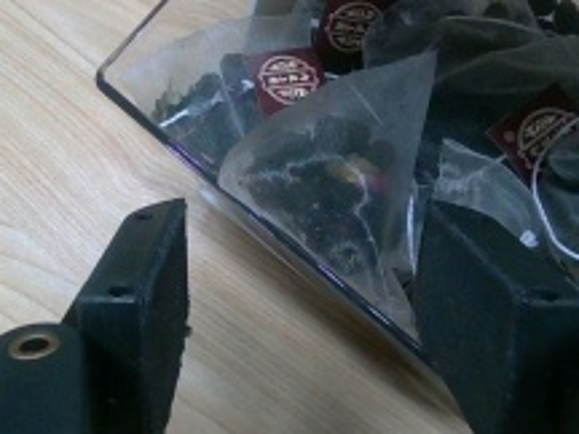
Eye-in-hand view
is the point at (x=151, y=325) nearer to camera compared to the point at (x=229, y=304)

yep

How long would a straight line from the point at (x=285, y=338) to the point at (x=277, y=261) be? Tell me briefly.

Roughly 3.0 cm.

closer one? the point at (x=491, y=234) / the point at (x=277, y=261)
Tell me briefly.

The point at (x=491, y=234) is nearer the lens.

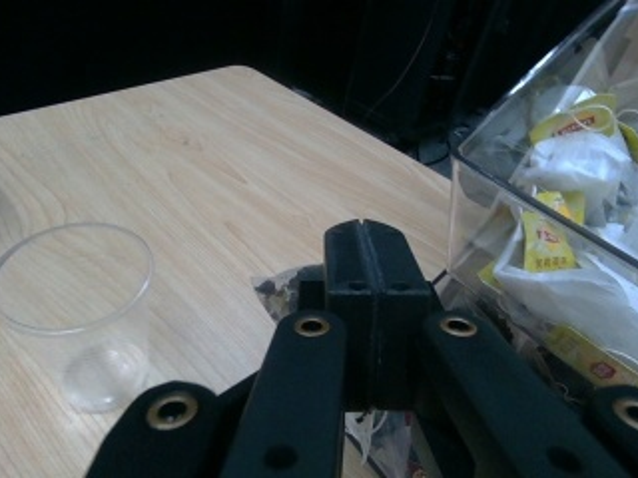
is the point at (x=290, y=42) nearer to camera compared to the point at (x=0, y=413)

nope

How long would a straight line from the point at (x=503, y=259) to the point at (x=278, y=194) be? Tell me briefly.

Roughly 30.0 cm.

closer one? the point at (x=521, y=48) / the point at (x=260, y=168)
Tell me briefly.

The point at (x=260, y=168) is nearer the lens.

